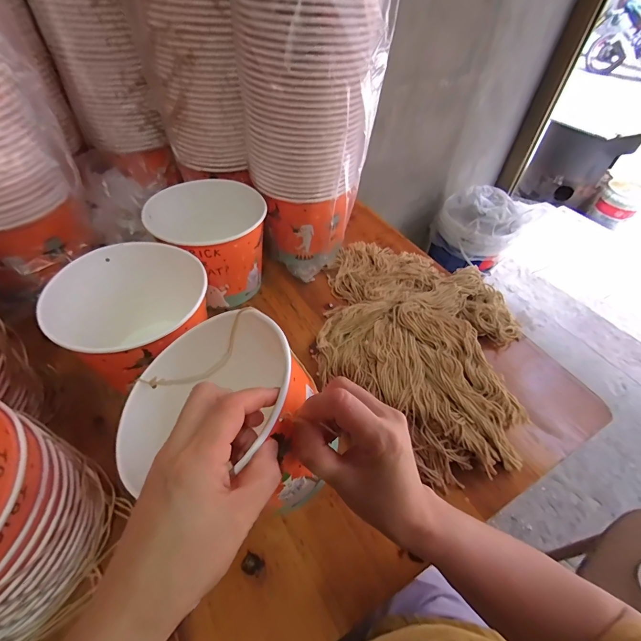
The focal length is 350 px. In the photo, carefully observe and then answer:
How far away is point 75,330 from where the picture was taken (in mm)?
388

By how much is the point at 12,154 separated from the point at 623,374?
1.81 m

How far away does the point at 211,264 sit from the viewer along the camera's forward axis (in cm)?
46.7

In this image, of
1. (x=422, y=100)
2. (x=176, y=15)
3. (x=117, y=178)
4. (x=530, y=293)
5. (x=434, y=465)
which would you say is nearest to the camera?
(x=434, y=465)

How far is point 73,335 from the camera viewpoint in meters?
0.38

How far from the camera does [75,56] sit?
50.2 centimetres

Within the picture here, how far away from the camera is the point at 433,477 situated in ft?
1.24

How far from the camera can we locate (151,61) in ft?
1.56

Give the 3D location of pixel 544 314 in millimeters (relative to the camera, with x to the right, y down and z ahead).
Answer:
(986, -28, 1542)

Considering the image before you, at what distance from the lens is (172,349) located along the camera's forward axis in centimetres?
33.0

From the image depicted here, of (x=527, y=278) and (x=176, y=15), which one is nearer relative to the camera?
(x=176, y=15)

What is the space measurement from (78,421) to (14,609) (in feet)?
0.64

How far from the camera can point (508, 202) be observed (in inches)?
51.21

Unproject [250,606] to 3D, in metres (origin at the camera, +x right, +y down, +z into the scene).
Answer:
(-0.062, 0.255, 0.312)

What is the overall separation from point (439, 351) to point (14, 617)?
17.88 inches

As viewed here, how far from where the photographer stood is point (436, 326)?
0.45 m

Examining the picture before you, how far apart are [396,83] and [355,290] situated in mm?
726

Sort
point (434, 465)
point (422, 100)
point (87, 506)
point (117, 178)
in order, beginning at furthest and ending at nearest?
1. point (422, 100)
2. point (117, 178)
3. point (434, 465)
4. point (87, 506)

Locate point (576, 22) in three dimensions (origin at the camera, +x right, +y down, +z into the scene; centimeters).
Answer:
(85.4, -99.2, 116.7)

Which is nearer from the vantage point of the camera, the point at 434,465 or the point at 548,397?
the point at 434,465

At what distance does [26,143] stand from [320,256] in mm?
404

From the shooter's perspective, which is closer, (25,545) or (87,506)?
(25,545)

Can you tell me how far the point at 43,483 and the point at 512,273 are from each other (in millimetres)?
1827
